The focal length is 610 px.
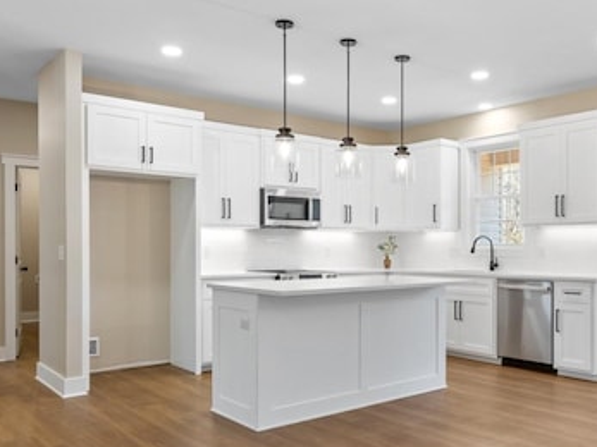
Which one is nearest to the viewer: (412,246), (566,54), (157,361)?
(566,54)

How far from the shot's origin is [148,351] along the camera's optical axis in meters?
6.20

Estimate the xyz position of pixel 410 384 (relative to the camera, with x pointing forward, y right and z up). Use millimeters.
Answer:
(4645, 879, -1261)

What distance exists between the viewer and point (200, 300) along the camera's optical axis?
5807 millimetres

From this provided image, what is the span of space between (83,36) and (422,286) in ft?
10.3

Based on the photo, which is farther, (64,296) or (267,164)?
(267,164)

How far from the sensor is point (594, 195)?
5383 millimetres

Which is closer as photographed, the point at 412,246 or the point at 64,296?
the point at 64,296

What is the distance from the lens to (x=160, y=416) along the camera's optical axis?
4272 mm

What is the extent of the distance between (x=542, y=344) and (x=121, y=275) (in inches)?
161

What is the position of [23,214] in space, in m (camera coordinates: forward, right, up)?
(10.12, -4.30, 0.13)

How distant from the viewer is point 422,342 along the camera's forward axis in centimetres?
476

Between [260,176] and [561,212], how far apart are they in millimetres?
3053

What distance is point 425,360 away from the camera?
4776mm

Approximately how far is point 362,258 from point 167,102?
3051 mm

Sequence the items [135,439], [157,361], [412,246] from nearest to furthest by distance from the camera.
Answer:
[135,439]
[157,361]
[412,246]

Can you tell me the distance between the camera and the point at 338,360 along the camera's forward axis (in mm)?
4229

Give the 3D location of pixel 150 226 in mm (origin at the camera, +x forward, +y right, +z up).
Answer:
(6293, -1463, -36)

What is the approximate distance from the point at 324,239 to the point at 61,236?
3.18m

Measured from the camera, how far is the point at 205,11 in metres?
4.20

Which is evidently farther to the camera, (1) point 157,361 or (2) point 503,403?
(1) point 157,361

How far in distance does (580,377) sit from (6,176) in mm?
6167

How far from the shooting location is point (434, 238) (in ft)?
24.4
